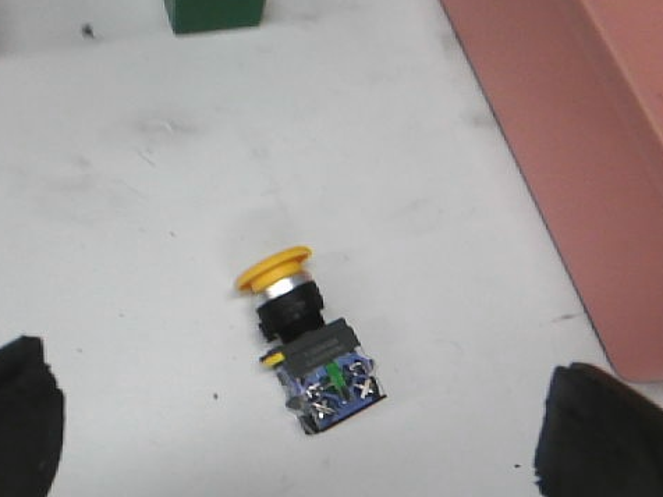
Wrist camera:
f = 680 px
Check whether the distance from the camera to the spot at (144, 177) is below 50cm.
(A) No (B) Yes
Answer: B
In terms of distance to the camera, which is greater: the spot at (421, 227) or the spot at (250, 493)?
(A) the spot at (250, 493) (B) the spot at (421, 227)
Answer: B
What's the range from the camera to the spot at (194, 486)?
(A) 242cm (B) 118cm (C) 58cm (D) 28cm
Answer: D
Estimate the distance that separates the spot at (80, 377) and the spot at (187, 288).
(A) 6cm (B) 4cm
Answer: A
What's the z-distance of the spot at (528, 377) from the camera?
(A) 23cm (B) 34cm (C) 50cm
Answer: B
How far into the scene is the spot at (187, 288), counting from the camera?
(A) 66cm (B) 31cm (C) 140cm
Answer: B
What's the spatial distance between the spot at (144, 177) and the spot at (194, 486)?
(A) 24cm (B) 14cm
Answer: B
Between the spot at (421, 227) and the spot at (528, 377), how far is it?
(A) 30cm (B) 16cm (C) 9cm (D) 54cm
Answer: C
